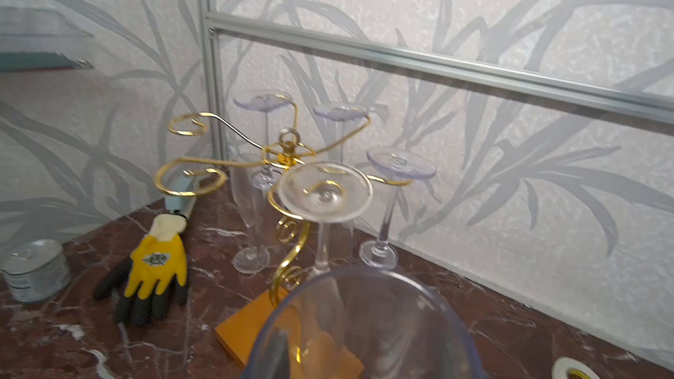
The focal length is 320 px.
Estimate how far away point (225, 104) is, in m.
0.91
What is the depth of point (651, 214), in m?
0.52
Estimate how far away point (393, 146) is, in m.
0.70
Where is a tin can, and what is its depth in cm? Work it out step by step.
Location: (36, 270)
Edge pixels: (25, 244), (47, 298)
Size in pixels = √((47 - 25)² + (298 - 244)²) = 58 px
Real size ≈ 9.3 cm
Distance = focal length × real size / size in pixels = 320 × 9.3 / 58 = 51.3 cm
